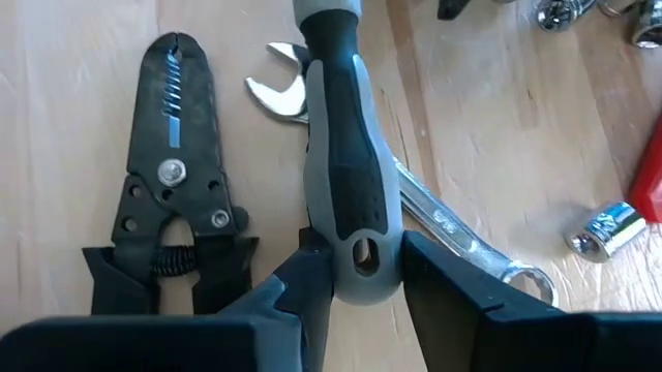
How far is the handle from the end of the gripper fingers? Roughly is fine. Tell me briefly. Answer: Looks like 0.03 m.
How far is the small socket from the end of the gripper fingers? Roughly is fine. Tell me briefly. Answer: Looks like 0.09 m.
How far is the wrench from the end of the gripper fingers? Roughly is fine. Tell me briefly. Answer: Looks like 0.04 m.
